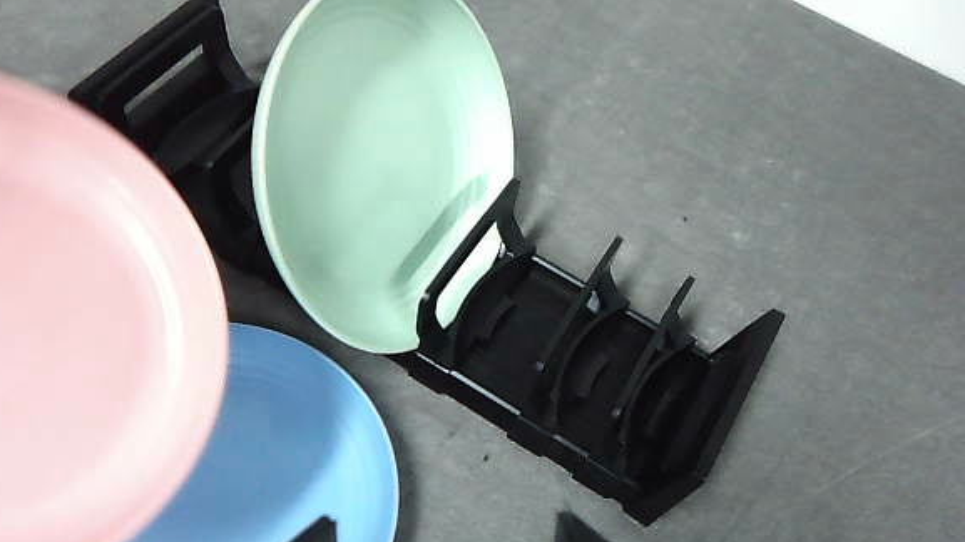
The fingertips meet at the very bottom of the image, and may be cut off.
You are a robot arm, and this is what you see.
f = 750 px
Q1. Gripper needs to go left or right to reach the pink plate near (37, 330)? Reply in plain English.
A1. With respect to the fingers, the pink plate near (37, 330) is located on the left.

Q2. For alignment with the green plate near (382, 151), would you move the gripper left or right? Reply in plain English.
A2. To center on the green plate near (382, 151), the arm must translate left.

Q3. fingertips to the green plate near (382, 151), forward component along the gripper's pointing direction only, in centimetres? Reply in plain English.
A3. The approach depth from the fingertips to the green plate near (382, 151) is about 33.3 centimetres.

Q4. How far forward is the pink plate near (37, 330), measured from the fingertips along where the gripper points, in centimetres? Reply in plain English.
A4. Ignoring sideways offset, the pink plate near (37, 330) is ahead of the fingertips along the approach axis by 18.9 centimetres.

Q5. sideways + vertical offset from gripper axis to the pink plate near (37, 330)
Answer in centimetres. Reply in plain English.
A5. The in-plane displacement from the gripper axis to the pink plate near (37, 330) amounts to 16.6 centimetres left and 2.9 centimetres down.

